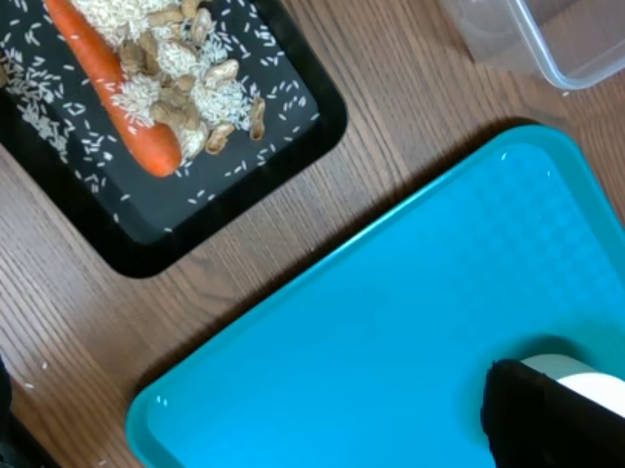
From the wrist camera, does the carrot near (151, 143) show up left or right of the gripper?
Answer:
left
How far ahead, along the approach direction, is the black tray near (142, 245) from the gripper fingers?
Answer:
approximately 10in
How far is the teal tray near (494, 274) from me, looking through this camera?
Answer:
approximately 16in
